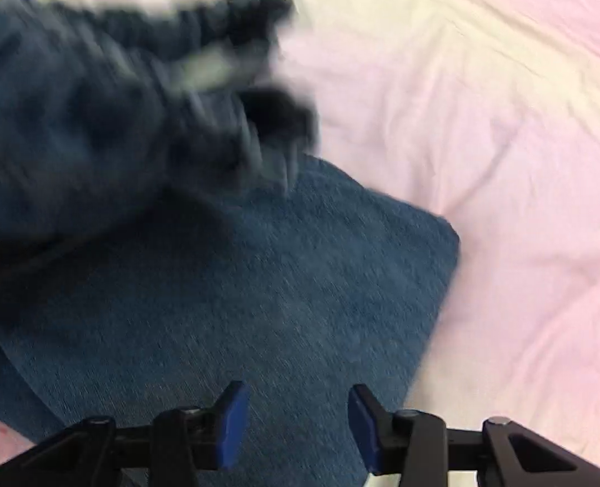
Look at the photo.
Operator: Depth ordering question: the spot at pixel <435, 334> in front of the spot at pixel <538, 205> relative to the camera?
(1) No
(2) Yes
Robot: (2)
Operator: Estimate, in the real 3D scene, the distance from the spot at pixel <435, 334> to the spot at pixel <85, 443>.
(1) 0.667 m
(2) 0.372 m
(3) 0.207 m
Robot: (3)
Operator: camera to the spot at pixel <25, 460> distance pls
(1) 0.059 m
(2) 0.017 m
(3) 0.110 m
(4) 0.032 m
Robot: (1)
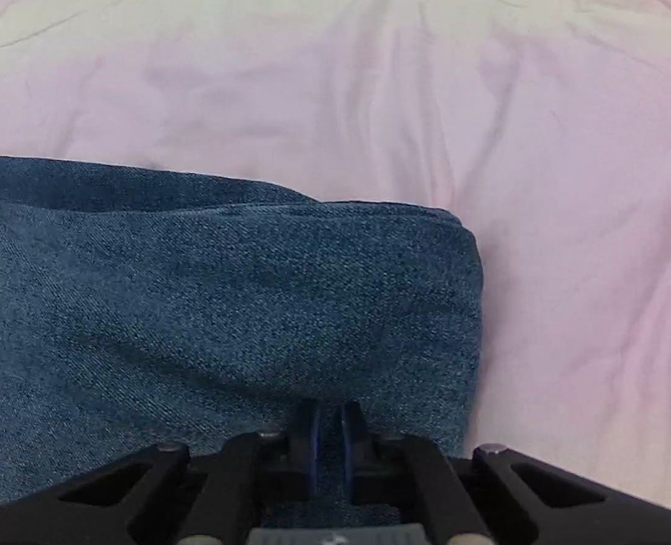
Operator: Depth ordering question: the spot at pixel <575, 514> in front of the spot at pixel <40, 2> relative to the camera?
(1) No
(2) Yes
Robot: (2)
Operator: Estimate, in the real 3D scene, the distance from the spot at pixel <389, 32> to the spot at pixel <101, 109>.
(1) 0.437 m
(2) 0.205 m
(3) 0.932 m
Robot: (2)
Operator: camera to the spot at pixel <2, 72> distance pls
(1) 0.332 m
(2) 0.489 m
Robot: (1)
